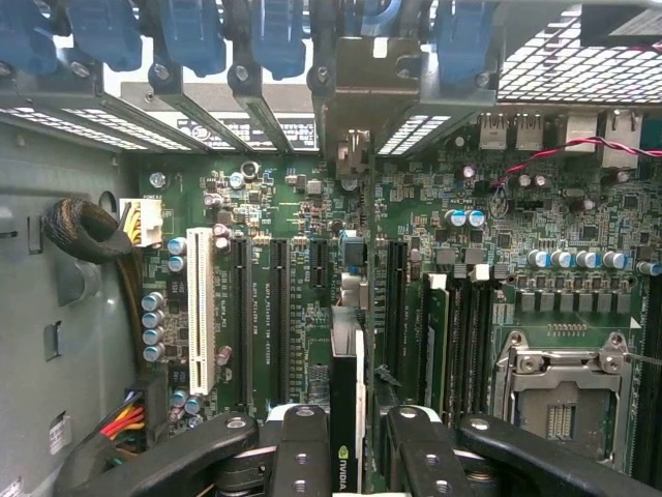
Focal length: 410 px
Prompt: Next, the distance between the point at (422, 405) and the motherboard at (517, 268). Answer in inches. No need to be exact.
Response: distance from the point at (422, 405) to the motherboard at (517, 268) is roughly 4in

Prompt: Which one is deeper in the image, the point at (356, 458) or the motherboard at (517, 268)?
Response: Between the motherboard at (517, 268) and the point at (356, 458), the one lying at greater depth is the motherboard at (517, 268).

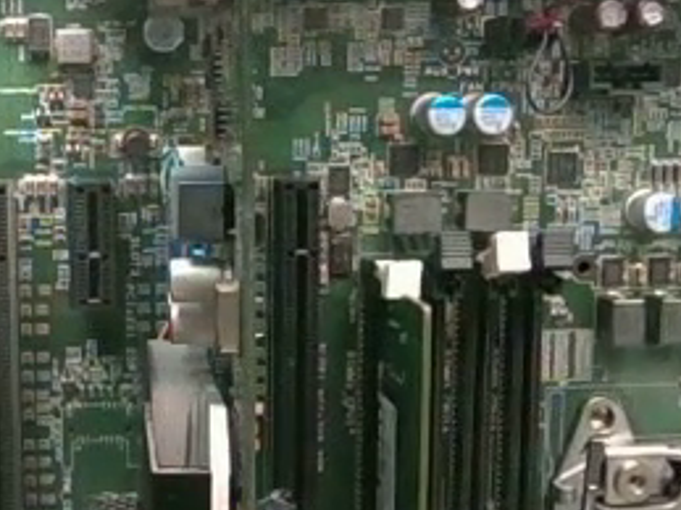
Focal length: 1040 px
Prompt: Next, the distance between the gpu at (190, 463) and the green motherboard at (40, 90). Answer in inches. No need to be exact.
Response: distance from the gpu at (190, 463) to the green motherboard at (40, 90) is roughly 4in

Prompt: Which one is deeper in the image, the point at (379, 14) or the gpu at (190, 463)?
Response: Between the gpu at (190, 463) and the point at (379, 14), the one lying at greater depth is the point at (379, 14).

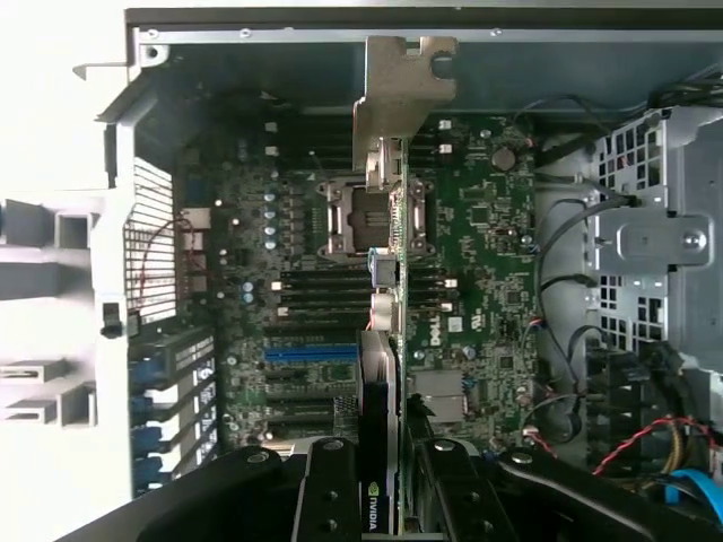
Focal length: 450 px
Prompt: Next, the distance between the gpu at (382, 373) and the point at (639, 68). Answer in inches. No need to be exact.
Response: distance from the gpu at (382, 373) to the point at (639, 68) is roughly 12in

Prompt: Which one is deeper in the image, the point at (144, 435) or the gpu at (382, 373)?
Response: Between the gpu at (382, 373) and the point at (144, 435), the one lying at greater depth is the point at (144, 435).

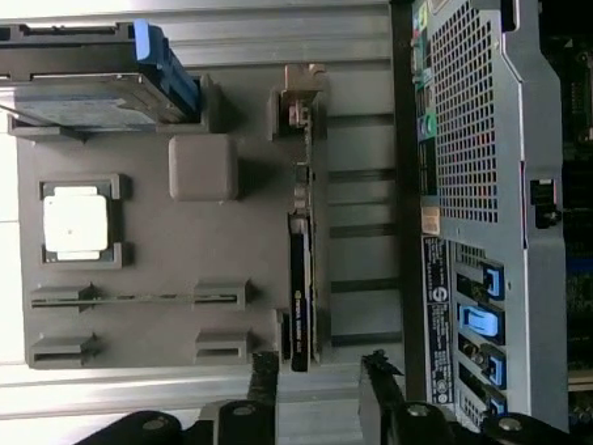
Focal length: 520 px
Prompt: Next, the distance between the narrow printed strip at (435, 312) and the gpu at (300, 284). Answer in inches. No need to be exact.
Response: distance from the narrow printed strip at (435, 312) to the gpu at (300, 284) is roughly 5in

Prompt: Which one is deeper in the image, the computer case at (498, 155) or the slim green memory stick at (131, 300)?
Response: Between the slim green memory stick at (131, 300) and the computer case at (498, 155), the one lying at greater depth is the slim green memory stick.

